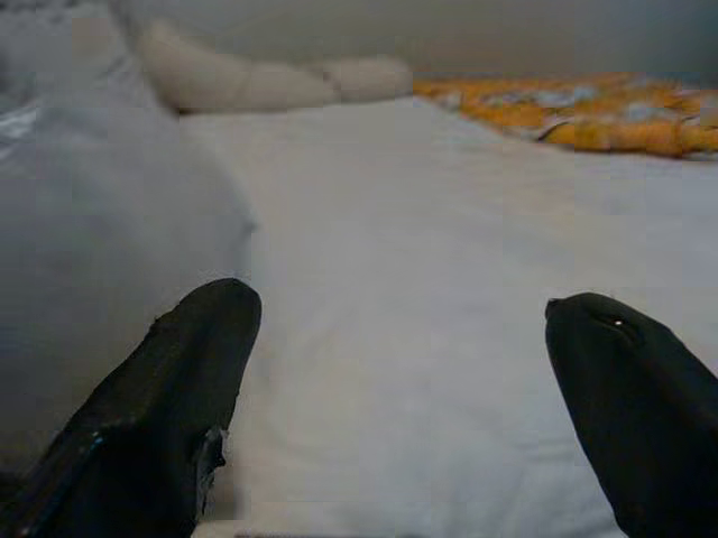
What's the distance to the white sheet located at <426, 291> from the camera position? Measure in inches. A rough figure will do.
19 inches
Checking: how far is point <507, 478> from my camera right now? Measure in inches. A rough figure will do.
13 inches
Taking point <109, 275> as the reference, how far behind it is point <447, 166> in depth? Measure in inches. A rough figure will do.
24 inches
